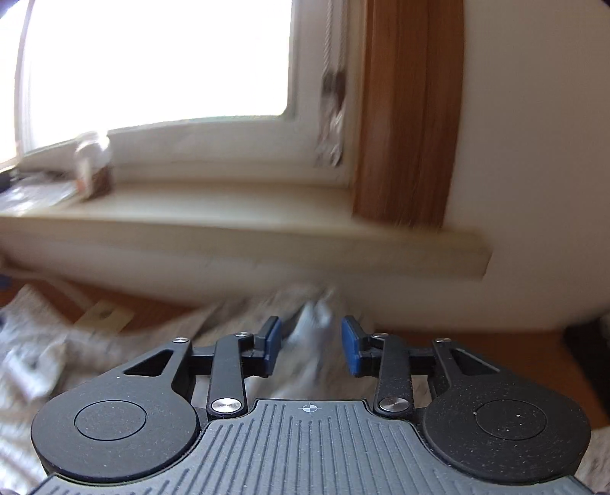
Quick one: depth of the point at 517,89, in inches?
Estimated at 5.7 in.
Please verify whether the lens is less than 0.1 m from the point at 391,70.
no
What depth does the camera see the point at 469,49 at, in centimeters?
Estimated at 13.6 cm.
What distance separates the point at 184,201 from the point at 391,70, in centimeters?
My estimate is 19.3 cm.
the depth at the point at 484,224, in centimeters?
That's 19.8 cm.
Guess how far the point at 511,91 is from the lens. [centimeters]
The depth is 14.7 cm.
